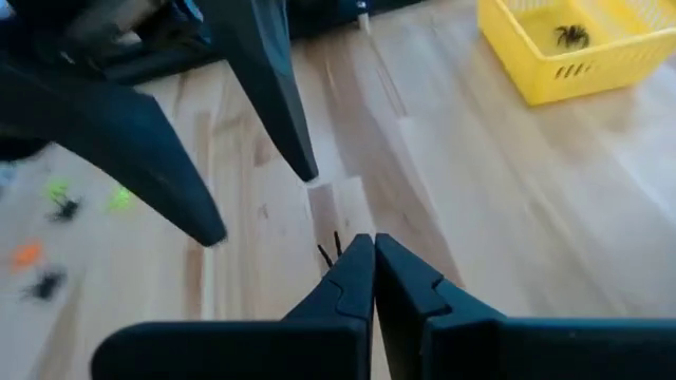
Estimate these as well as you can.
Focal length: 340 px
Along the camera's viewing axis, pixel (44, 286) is 0.275 m out.
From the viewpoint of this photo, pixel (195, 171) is 0.130 m away.
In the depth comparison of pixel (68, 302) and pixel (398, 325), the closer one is pixel (398, 325).
